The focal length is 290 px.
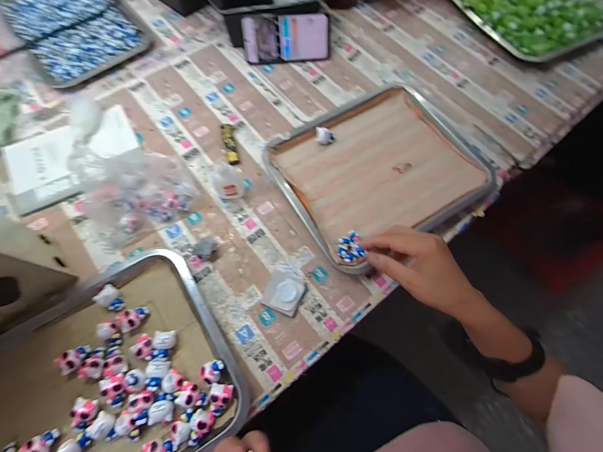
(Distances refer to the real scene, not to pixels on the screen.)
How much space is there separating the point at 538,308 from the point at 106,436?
135.8 centimetres

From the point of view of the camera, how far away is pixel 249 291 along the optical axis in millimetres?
417

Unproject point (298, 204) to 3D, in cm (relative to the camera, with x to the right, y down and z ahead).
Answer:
(-0.5, -3.2, 45.2)

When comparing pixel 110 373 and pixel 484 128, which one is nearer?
pixel 110 373

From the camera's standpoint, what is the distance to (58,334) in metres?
0.382

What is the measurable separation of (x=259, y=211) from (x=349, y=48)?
393 millimetres

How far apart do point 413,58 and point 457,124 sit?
0.512 ft

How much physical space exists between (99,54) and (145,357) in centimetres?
55.0

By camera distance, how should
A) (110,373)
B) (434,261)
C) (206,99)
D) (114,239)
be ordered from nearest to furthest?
(434,261) < (110,373) < (114,239) < (206,99)

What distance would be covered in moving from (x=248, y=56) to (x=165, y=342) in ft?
1.706

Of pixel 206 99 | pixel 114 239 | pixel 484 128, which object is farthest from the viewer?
pixel 206 99

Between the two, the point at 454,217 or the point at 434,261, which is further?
the point at 454,217

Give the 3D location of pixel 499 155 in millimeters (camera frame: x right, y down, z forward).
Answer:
(325, -116, 479)

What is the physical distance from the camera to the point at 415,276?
1.085ft

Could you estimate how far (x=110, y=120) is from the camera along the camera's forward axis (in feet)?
1.660

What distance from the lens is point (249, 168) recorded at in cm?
49.5

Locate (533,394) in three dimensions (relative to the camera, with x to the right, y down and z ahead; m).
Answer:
(0.276, 0.200, 0.349)

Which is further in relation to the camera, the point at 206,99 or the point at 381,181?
the point at 206,99

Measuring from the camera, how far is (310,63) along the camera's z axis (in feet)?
1.912

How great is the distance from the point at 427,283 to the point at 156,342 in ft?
1.094

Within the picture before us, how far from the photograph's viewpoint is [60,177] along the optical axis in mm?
468

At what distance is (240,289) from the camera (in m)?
0.418

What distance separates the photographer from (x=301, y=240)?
450mm
